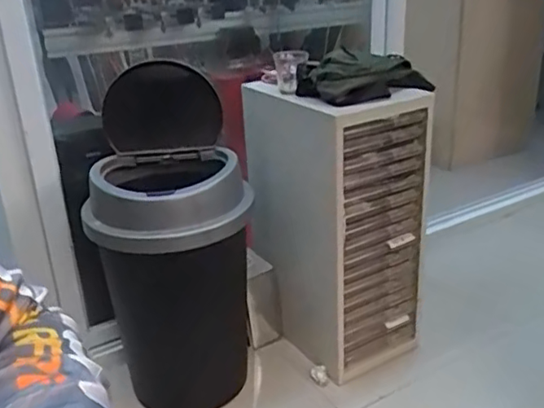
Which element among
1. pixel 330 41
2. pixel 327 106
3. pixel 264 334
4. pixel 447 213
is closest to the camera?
pixel 327 106

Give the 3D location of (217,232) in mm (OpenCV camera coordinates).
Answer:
(-111, 58, 1181)

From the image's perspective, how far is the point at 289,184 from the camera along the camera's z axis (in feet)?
4.53

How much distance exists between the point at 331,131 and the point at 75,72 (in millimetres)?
1821

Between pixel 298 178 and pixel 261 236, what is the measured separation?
0.883 ft

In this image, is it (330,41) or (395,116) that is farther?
(330,41)

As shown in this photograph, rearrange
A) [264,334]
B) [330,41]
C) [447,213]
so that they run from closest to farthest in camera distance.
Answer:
1. [264,334]
2. [447,213]
3. [330,41]

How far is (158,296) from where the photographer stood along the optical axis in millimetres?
1338

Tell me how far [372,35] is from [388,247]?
1.983ft

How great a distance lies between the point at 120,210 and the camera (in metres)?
1.18

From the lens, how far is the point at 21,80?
1.21m

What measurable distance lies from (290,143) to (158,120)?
311 mm

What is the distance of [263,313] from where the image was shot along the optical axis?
5.445 feet

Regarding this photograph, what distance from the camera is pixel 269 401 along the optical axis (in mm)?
1513

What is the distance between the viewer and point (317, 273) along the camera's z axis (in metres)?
1.42

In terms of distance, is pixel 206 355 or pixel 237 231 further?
pixel 206 355

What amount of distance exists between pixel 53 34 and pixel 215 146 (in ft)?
2.55

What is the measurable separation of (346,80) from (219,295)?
0.56 metres

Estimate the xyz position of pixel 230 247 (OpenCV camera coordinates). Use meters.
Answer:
(-0.085, 0.089, 1.199)

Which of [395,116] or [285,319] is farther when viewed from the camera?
[285,319]

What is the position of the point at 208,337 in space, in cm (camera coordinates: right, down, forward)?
(-14.7, 30.7, 133.2)

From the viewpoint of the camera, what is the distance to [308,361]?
1556 millimetres

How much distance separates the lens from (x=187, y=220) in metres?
1.18
